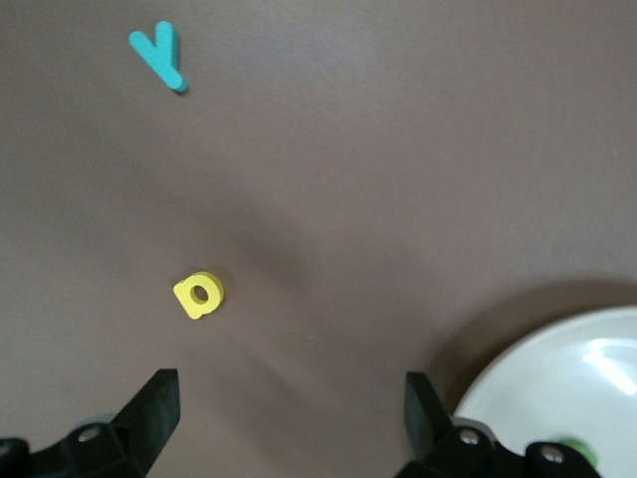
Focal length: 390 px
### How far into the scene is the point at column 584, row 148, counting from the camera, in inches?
Roughly 8.1 inches.

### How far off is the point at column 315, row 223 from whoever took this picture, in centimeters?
Close to 22.0 centimeters.

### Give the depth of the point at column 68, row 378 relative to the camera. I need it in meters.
Its depth is about 0.247 meters.

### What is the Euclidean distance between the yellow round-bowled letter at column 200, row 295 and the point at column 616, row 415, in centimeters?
Best guess: 26.0 centimeters.

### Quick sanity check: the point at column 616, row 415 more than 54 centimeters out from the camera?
No.

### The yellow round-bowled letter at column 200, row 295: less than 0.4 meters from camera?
Yes.

